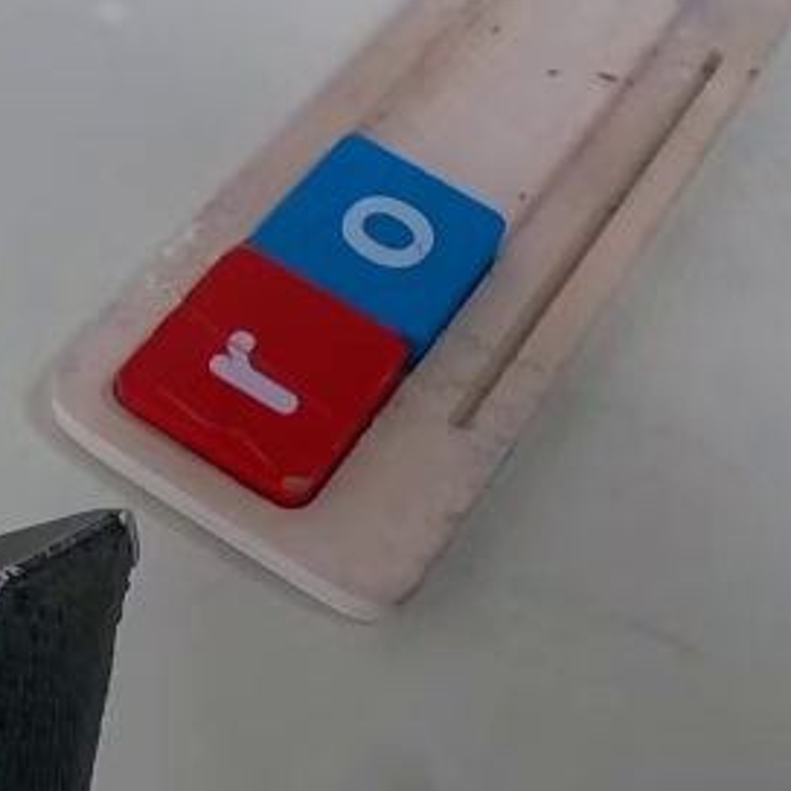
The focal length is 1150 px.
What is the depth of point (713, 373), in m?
0.18
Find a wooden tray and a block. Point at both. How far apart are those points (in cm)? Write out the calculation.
Wooden tray: at (571, 65), depth: about 21.9 cm
Block: at (266, 376), depth: about 16.0 cm
Gap in the image plane: about 8.2 cm
Depth gap = 21.9 - 16.0 = 5.9 cm
Distance = sqrt(gap in the image plane^2 + depth gap^2) = sqrt(8.2^2 + 5.9^2) = 10.1 cm
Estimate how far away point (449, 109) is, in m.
0.21
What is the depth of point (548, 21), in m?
0.22
